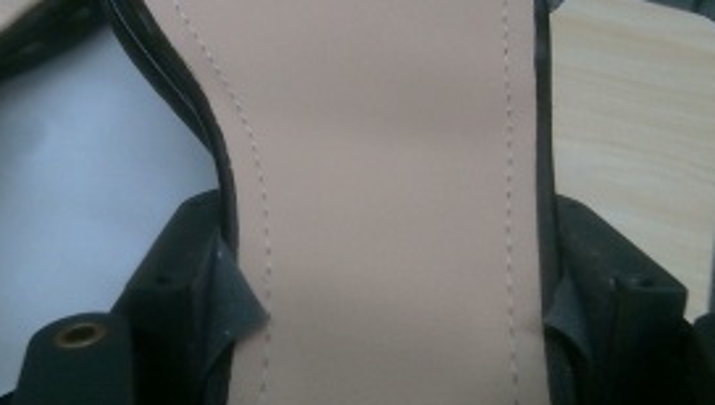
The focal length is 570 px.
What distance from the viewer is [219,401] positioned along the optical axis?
7.4 centimetres

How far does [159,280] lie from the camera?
69 millimetres

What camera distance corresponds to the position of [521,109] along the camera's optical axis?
8.8 centimetres

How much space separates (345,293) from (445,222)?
0.018 m

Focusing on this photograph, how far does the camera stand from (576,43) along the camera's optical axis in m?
0.351

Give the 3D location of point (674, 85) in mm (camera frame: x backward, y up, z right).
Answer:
(-356, 71, 191)

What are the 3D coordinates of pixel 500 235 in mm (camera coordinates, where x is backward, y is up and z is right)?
(-83, -5, 20)

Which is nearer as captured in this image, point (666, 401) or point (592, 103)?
point (666, 401)

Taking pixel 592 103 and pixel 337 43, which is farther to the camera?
pixel 592 103

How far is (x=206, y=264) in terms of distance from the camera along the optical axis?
0.244 feet

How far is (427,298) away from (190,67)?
0.159 feet

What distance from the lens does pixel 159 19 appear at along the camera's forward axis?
0.085m

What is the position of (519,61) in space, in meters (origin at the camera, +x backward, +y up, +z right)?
(-0.090, 0.022, 0.025)

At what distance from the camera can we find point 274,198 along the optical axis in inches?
3.23

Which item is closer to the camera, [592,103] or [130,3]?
[130,3]

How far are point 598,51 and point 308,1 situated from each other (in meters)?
0.311

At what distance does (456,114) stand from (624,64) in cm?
31.2

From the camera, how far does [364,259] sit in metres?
0.081

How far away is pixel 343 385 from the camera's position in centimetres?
7.6

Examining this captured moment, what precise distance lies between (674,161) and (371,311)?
329mm

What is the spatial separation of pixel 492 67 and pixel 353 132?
2.4 centimetres
